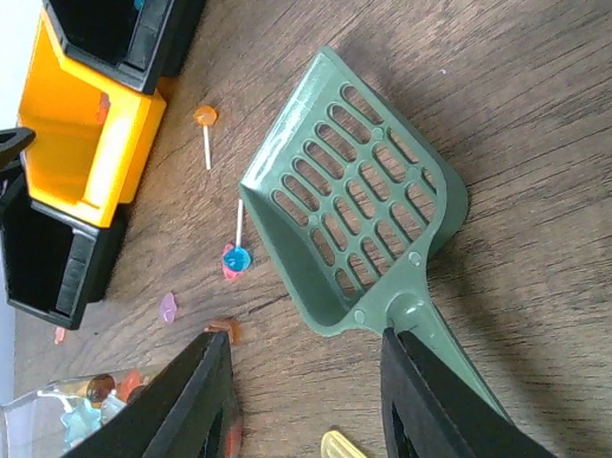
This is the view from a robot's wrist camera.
- Describe the move, relative to the hand, that would put the fingertips at the jar.
- 12.9 centimetres to the left, 11.6 centimetres down and 6.5 centimetres forward.
- what is distance of the yellow candy at pixel x=340, y=455 to the camera
- Around 20.1 centimetres.
- What's the left-right and up-down distance between where the gripper is pointing and the yellow candy at pixel x=340, y=455?
- 1.7 centimetres to the right and 11.8 centimetres down.
